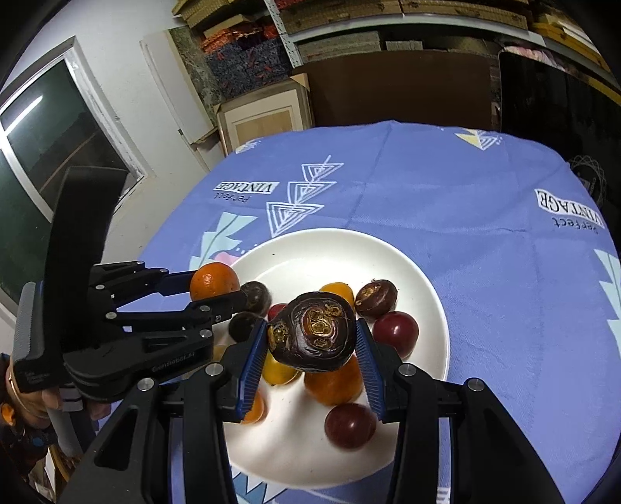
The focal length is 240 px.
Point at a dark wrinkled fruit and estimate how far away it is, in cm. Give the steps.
Location: (311, 335)
Opposite edges: (267, 331), (355, 331)
Apparent size = 355 - 267 = 88 px
True size ≈ 4.2 cm
Depth = focal length × true size / apparent size = 240 × 4.2 / 88 = 11.5 cm
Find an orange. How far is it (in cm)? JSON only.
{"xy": [214, 278], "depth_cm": 17.3}
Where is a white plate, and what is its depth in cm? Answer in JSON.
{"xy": [287, 450], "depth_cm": 16.0}
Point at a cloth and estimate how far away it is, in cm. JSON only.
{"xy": [507, 235], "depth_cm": 21.5}
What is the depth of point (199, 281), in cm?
17.1
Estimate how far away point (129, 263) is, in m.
0.162
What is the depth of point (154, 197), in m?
1.094
